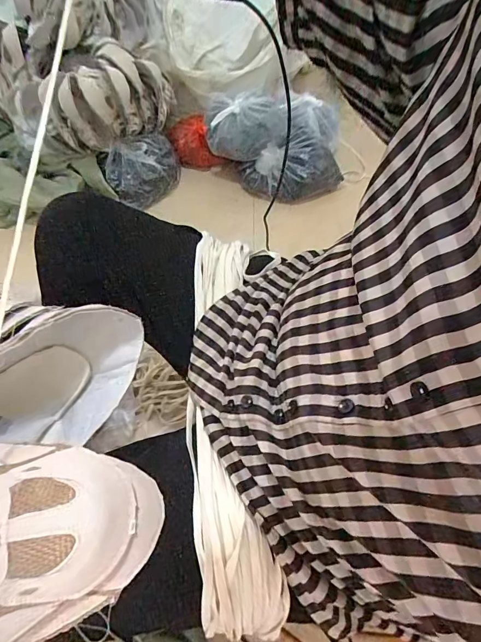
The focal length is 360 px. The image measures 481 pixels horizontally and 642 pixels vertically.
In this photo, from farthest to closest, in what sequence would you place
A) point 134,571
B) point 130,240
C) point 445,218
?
point 130,240
point 134,571
point 445,218

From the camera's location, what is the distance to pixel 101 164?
41.82 inches

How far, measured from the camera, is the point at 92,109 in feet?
2.98

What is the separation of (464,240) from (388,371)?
8.4cm

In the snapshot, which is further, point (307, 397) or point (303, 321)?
point (303, 321)

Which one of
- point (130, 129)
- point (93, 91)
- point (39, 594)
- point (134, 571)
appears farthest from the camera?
point (130, 129)

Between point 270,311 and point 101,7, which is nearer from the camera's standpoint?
point 270,311

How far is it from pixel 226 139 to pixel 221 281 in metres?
0.72

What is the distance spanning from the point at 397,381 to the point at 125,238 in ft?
1.33

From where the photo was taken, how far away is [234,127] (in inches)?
42.11

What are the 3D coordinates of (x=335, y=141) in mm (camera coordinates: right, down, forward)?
(304, -576, 1166)

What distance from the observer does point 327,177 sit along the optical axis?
3.687ft

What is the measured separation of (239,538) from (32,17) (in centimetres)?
153.0

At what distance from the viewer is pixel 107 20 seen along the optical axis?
1033 millimetres

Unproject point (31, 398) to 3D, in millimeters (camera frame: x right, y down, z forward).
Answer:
(-229, 85, 399)

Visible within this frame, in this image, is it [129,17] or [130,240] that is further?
[129,17]

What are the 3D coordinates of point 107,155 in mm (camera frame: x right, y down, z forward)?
(-399, -495, 1089)

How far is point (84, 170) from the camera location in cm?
105.6

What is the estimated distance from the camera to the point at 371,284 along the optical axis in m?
0.25

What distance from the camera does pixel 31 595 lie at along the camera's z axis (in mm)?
247

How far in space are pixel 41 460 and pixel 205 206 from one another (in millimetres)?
996

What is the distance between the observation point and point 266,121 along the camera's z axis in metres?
1.02

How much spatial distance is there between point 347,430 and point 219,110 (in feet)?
3.53
